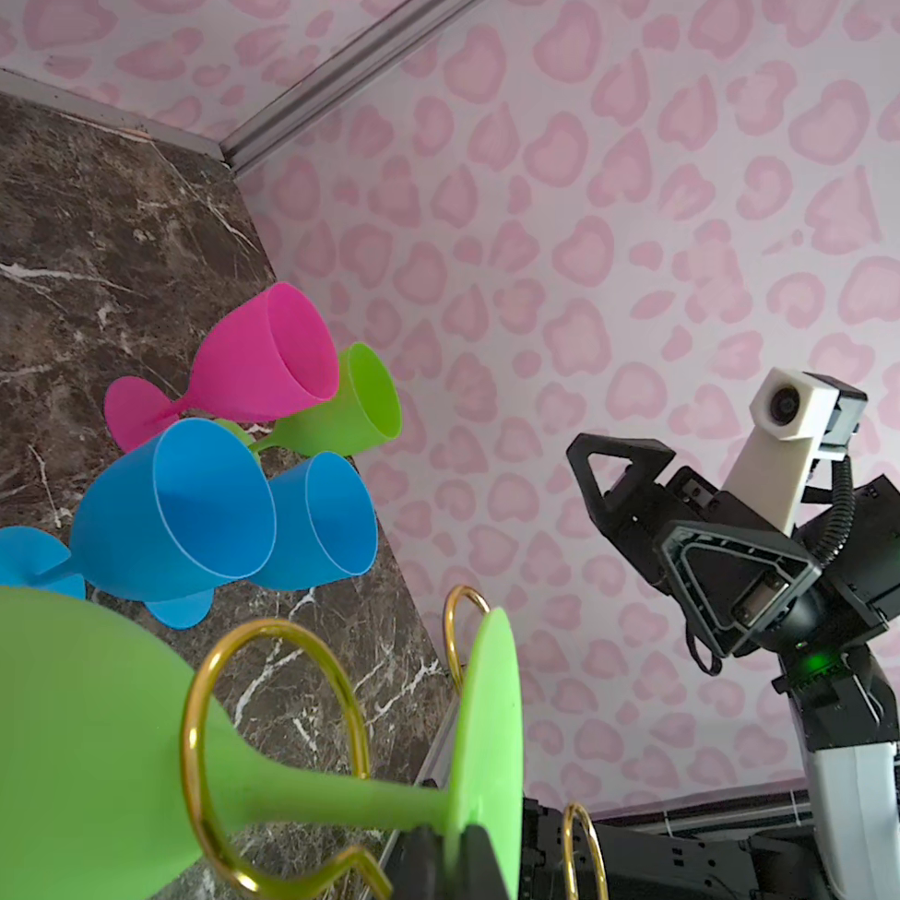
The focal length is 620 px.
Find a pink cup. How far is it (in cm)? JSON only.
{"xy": [266, 358], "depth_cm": 41.7}
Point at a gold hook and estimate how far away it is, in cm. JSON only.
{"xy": [230, 865], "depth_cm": 12.2}
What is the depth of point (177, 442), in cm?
33.4
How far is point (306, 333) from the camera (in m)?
0.48
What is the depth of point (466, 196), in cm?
75.5
